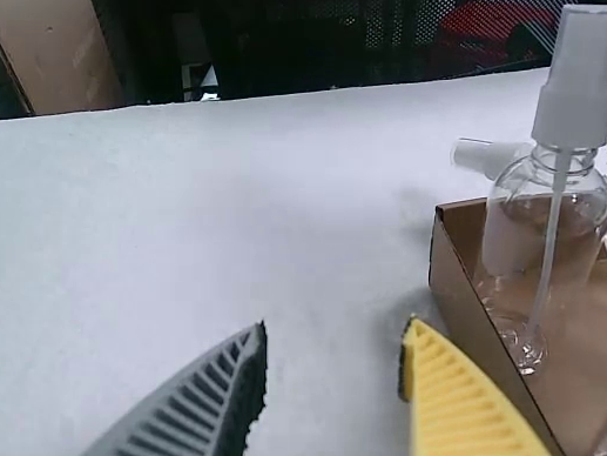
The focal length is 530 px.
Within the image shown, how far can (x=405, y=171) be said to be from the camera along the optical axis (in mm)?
371

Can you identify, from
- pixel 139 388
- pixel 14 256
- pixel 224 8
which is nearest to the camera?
pixel 139 388

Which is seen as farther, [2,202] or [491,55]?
[491,55]

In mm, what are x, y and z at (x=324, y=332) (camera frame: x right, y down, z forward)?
(11, 53, 268)

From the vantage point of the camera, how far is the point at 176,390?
0.098m

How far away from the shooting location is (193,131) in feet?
1.454

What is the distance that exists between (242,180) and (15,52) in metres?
0.962

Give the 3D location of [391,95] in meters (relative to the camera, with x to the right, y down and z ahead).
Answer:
(0.076, -0.115, 0.459)

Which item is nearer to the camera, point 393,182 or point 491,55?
point 393,182

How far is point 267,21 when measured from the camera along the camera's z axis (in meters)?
0.666

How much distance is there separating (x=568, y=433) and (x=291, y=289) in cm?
14.7

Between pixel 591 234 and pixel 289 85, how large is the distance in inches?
22.90

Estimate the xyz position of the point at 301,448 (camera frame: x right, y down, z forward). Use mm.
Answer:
(-1, 92, 222)

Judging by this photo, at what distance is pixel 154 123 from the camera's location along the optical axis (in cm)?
46.0

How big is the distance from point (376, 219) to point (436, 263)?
0.242 ft

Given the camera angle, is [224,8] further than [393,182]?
Yes

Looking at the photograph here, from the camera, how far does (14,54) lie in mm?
1097

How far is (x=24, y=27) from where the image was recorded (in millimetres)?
1125

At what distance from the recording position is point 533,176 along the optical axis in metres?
0.187

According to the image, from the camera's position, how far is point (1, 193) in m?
0.394

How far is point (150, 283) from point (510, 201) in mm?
203

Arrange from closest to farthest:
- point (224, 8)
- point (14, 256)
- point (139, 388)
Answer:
point (139, 388)
point (14, 256)
point (224, 8)

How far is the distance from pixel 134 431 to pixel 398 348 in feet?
0.608
